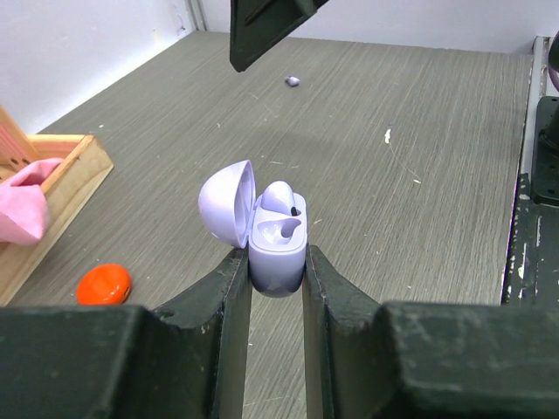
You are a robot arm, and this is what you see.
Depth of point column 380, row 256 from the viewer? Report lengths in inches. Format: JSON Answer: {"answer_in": 12.7}
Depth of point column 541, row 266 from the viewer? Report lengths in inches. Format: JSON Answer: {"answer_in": 11.6}
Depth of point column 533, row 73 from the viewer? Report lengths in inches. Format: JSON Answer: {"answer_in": 19.7}
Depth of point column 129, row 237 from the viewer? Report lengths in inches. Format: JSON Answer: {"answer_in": 15.1}
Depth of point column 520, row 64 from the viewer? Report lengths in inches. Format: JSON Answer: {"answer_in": 20.8}
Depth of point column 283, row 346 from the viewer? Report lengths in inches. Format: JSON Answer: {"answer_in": 10.9}
